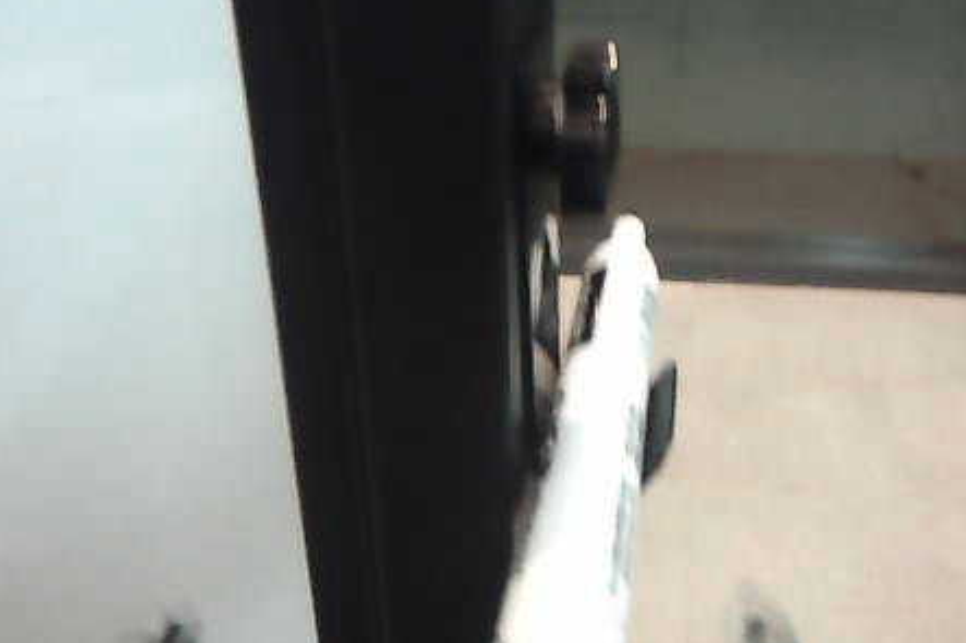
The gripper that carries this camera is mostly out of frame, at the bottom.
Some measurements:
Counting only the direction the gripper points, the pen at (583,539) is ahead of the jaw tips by 2 cm.
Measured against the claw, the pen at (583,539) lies right.
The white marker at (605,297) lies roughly 8 cm from the fingertips.
